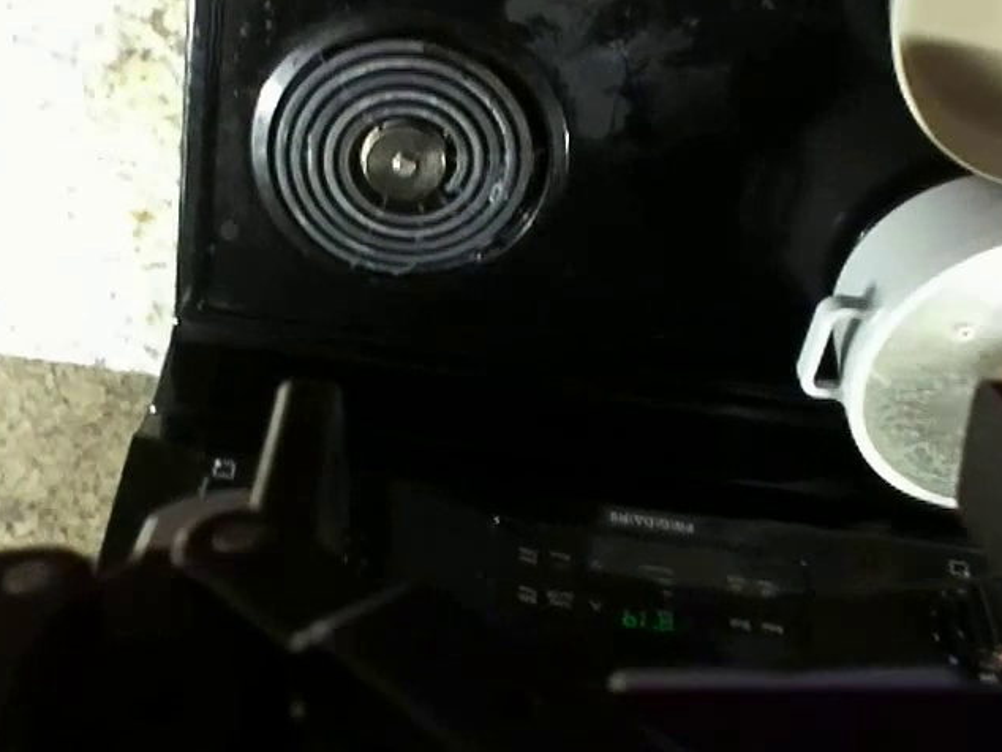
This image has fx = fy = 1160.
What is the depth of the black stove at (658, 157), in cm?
87.2
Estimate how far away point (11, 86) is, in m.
0.889
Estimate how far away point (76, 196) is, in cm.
94.5
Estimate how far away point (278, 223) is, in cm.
89.8
